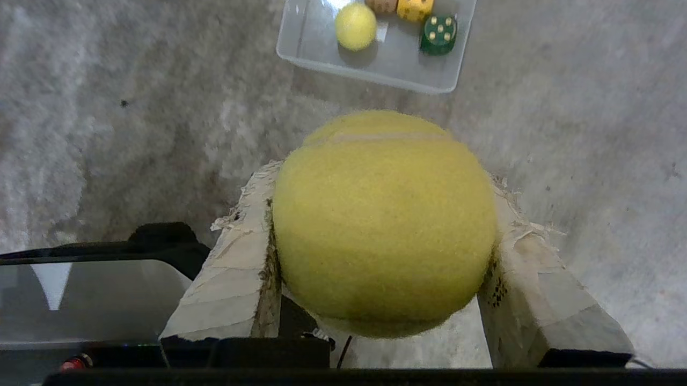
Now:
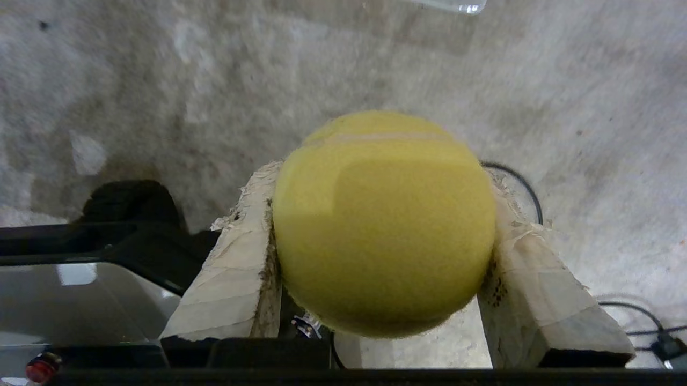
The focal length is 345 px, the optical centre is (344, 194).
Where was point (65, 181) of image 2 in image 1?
[108, 227]
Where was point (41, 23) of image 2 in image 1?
[122, 102]
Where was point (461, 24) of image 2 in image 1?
[441, 104]
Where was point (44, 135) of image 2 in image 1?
[102, 187]
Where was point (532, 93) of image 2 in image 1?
[504, 156]
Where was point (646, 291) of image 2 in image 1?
[642, 345]
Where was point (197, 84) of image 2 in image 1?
[233, 147]
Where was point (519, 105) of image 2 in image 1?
[494, 165]
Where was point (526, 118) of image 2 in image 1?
[502, 176]
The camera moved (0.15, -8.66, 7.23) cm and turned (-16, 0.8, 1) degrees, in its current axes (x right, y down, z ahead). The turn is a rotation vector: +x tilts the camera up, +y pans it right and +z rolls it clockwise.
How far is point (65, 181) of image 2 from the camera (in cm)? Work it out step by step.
In image 1: (108, 227)
Lens distortion: small
Without the rotation = (108, 227) rotated by (16, -0.8, -1) degrees = (98, 134)
Parallax in y = 134 - 181 = -47 px
Pixels from centre = 134 - 194 = -60 px
Depth = (focal length * move down - pixels from centre * move ahead) / parallax = (345 * (-8.66) - (-60) * 7.23) / (-47) = (-2987.7 - (-433.8)) / (-47) = -2553.9 / (-47) = 54.3 cm
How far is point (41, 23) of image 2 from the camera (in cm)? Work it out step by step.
In image 1: (122, 102)
Lens distortion: small
Without the rotation = (122, 102) rotated by (16, -0.8, -1) degrees = (84, -10)
Parallax in x = 84 - 41 = 43 px
Pixels from centre = 84 - 344 = -260 px
Depth = (focal length * move right - pixels from centre * move ahead) / parallax = (345 * 0.15 - (-260) * 7.23) / 43 = (51.75 - (-1879.8)) / 43 = 1931.55 / 43 = 44.9 cm
